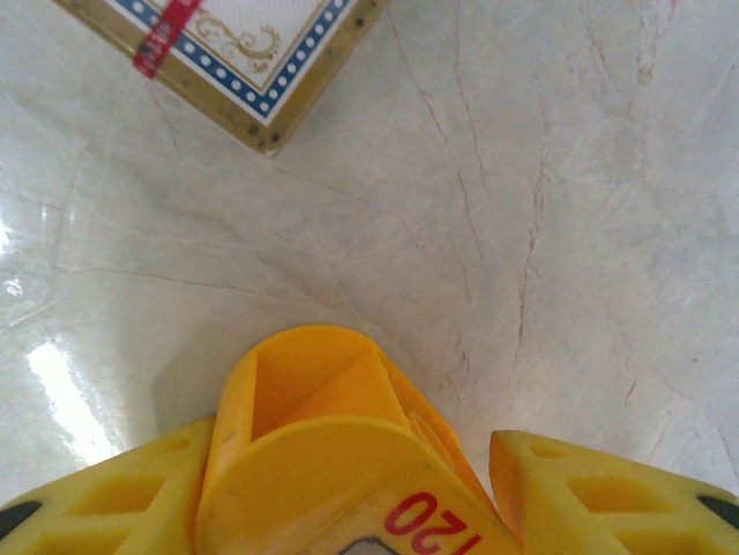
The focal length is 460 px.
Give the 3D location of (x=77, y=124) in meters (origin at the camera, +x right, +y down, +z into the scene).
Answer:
(-0.044, -0.024, 0.070)

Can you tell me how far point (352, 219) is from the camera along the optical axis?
0.281 feet

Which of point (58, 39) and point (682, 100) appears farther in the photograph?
point (682, 100)

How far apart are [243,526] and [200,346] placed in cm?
3.5

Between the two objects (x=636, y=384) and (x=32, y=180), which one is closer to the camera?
(x=32, y=180)

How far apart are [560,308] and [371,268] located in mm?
47

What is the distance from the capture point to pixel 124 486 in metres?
0.066

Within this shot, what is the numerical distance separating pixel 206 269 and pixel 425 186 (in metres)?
0.044

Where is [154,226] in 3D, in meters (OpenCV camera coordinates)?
(-0.036, -0.009, 0.077)

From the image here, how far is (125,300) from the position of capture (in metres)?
0.080

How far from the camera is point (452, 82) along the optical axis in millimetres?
82

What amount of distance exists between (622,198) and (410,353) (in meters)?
0.058

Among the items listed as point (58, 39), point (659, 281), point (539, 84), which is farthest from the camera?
point (659, 281)

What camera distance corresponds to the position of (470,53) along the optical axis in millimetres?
81

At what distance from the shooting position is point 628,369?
0.379 feet

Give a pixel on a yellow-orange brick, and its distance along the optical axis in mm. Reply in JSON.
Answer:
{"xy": [312, 393], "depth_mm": 87}

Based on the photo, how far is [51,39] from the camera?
66 millimetres

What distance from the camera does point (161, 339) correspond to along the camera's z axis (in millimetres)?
84
